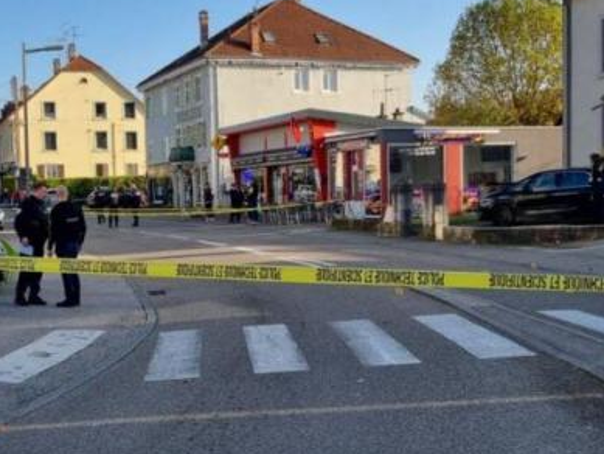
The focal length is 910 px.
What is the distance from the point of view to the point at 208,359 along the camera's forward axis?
9.05m

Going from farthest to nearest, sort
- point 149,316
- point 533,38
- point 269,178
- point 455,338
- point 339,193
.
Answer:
point 533,38 → point 269,178 → point 339,193 → point 149,316 → point 455,338

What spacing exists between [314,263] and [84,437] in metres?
12.1

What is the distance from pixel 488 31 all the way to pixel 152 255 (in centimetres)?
3732

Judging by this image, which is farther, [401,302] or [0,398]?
[401,302]

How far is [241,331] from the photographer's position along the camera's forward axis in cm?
1071

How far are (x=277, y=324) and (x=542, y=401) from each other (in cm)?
461

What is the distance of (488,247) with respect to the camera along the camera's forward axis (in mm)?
22029

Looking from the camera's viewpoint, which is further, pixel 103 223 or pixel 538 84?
pixel 538 84

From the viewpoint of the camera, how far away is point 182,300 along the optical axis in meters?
14.1

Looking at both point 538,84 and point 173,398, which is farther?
point 538,84

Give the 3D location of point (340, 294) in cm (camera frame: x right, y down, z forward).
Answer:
(59, 103, 1405)

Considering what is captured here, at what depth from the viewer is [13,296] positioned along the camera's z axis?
14335 mm

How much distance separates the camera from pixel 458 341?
9.80 meters

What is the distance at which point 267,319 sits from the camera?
1165 cm

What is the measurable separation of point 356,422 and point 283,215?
1206 inches

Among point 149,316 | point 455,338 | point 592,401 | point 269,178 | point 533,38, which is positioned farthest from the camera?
point 533,38

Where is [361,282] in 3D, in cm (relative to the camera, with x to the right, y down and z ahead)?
(46, 44, 727)

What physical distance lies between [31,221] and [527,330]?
7.44 meters

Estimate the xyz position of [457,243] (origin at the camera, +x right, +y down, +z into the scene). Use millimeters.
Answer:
(3930, 414, 23575)

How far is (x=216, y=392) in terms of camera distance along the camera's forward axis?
759cm

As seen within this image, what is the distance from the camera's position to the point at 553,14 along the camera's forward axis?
52963mm

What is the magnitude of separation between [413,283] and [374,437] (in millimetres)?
1475
